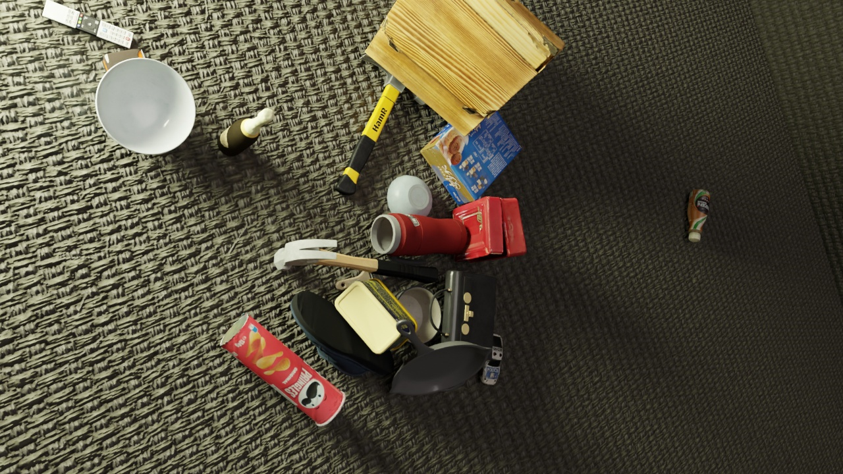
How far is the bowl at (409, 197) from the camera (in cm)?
126.3
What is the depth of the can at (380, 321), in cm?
110.6
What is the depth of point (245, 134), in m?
0.972
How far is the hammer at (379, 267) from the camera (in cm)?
113.6
